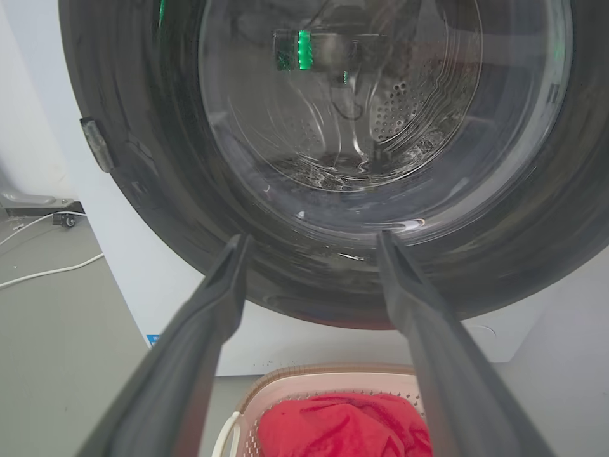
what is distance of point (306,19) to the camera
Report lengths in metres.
Roughly 0.270 metres from the viewpoint.

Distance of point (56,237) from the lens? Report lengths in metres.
Depth: 0.951 metres.

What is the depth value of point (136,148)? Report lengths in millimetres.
Approximately 276 millimetres.

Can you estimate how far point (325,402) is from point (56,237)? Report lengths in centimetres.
Just about 95.4 centimetres.

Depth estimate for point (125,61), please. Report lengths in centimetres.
Point (125,61) sits about 24.0 centimetres away.

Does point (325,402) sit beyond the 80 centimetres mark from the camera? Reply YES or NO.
NO

